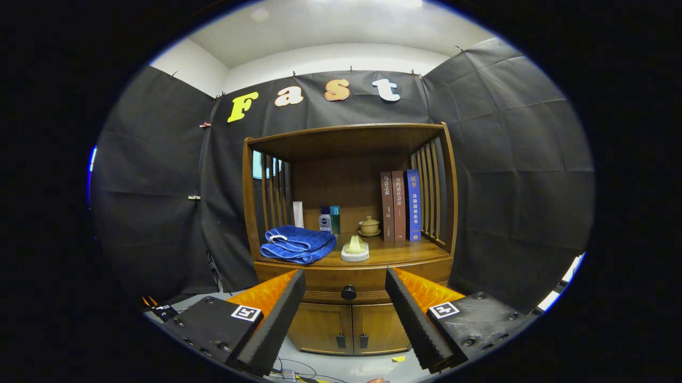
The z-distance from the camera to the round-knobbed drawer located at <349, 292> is 0.359 metres.
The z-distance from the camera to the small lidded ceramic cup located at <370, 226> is 0.634 metres.
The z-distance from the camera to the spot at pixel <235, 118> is 1.069 metres.
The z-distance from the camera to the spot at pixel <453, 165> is 0.372 metres.
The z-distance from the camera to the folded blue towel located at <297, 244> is 0.450 metres.
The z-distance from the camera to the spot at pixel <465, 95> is 0.735 metres.
